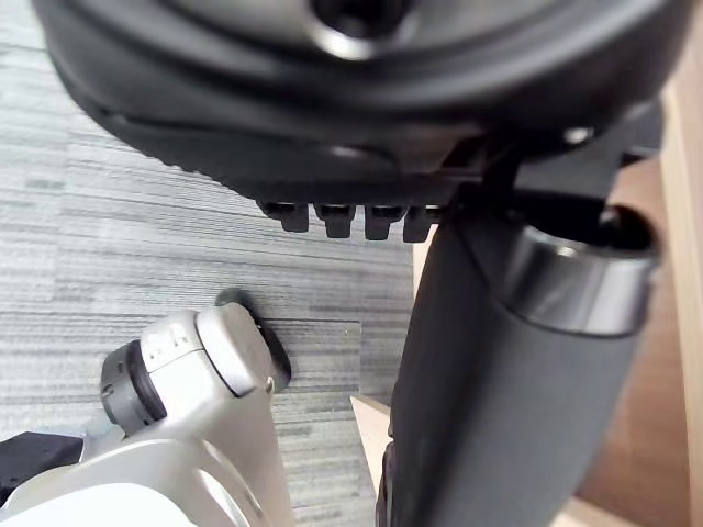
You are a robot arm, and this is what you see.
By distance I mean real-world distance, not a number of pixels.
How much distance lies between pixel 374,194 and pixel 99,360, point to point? 23.6 inches.
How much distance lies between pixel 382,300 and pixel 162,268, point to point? 15.1 inches.
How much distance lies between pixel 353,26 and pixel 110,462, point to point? 6.2 inches.
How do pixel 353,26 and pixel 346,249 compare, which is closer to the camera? Pixel 353,26.
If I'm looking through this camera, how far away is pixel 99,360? 19.4 inches.
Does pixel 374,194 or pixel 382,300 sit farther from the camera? Pixel 382,300.
